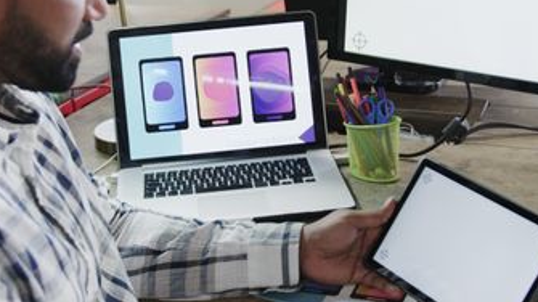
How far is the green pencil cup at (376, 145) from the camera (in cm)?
126.2
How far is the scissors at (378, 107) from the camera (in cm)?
126.8
